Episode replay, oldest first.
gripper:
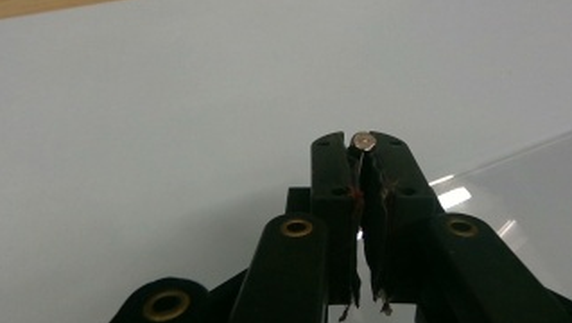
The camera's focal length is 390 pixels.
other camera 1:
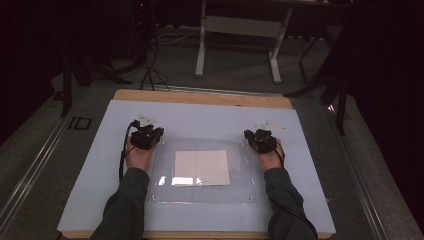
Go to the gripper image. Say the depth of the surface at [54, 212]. ~15.8 centimetres
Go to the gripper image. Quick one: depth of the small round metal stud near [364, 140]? ~10.6 centimetres
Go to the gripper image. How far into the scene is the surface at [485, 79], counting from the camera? ~20.0 centimetres
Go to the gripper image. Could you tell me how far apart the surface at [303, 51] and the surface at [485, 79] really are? ~9.9 centimetres
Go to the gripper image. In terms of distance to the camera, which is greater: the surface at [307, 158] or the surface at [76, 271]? the surface at [307, 158]
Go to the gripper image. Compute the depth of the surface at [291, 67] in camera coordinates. ~20.5 centimetres
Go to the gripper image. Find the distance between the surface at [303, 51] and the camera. ~21.2 centimetres
